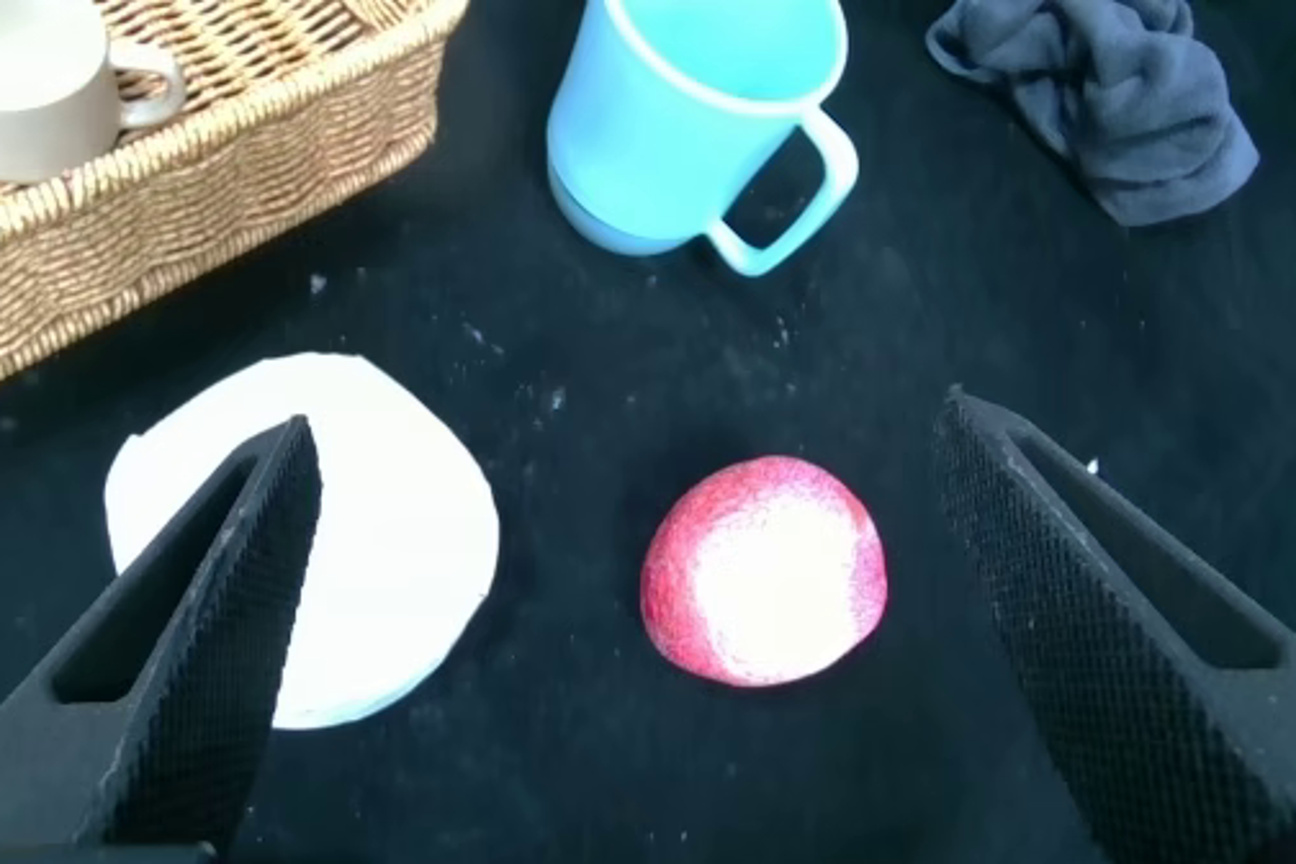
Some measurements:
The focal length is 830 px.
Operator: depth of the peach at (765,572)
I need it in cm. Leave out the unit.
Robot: 23
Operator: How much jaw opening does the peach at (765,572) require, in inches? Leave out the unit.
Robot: 3
